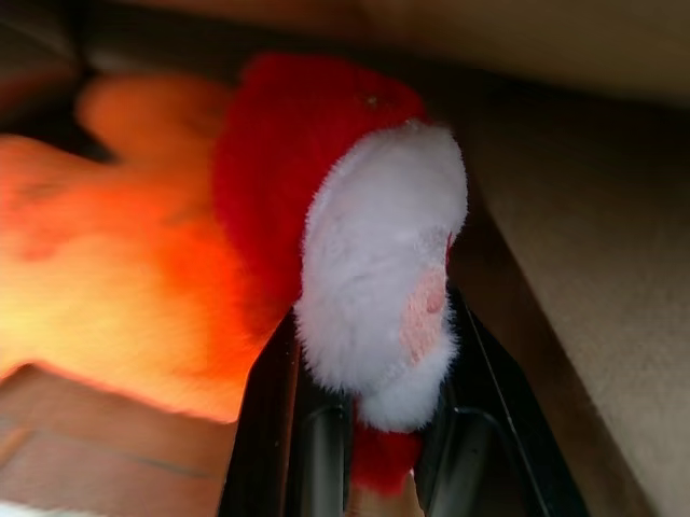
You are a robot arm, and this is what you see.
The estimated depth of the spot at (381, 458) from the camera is 7.1 cm.
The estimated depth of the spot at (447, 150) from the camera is 7.3 cm.
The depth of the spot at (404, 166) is 6.7 cm.
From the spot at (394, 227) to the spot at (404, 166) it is 1.2 cm.
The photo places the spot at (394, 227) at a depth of 6.0 cm.
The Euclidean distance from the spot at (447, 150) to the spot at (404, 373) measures 3.8 cm.
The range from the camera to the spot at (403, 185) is 6.4 cm.
